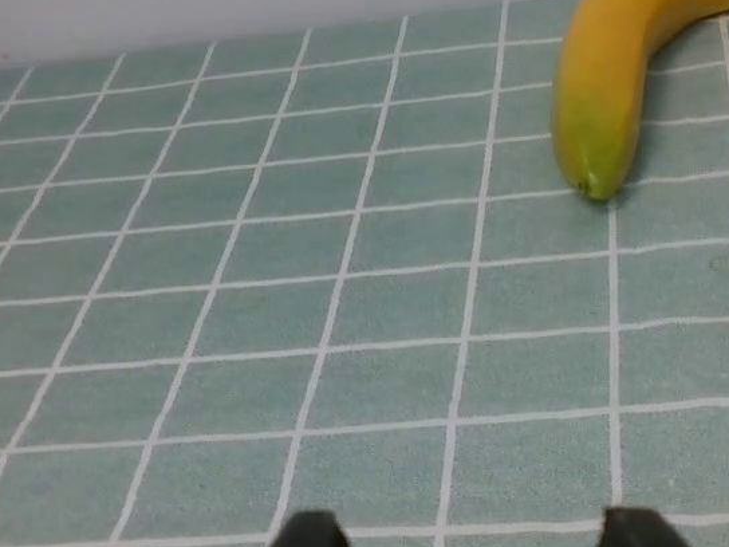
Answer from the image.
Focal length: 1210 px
1. How far is the surface at x=697, y=369 from where the picture was taken in mm?
348
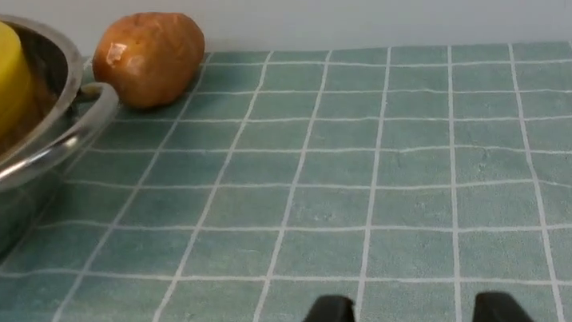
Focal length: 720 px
2. How far is the surface at x=438, y=298 from where the picture was taken in mm?
330
